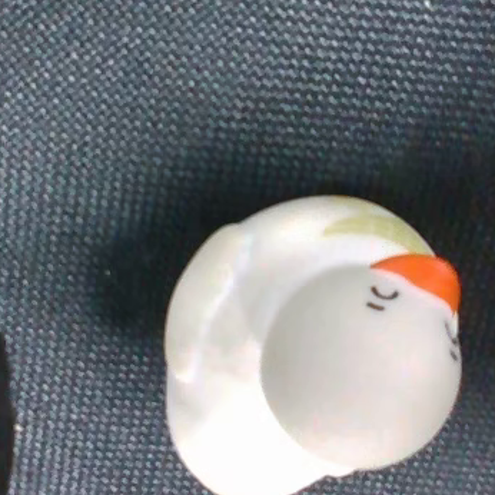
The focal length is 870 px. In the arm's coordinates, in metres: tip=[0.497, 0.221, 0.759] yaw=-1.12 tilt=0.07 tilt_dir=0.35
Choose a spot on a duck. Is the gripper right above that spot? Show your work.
Duck: at (312, 359)
Spot straight below the gripper: (265, 388)
Error right in the image ≈ 0.006 m
Error up in the image ≈ 0.008 m
Image right, in the arm's axes = (cos(yaw), sin(yaw)) = (cos(-1.12), sin(-1.12)) = (0.436, -0.900)
Image up, in the arm's axes = (-sin(yaw), cos(yaw)) = (0.900, 0.436)
Move = error right * image right + error up * image up = 0.006 * (0.436, -0.900) + 0.008 * (0.900, 0.436) = (0.010, -0.002) m
Goal = tip + move = (0.497, 0.221) + (0.010, -0.002) = (0.507, 0.219) m
Distance to move = sqrt(0.010^2 + (-0.002)^2) = 0.010 m
Lined up (within 0.02 m)? 0.010 < 0.02, so yes
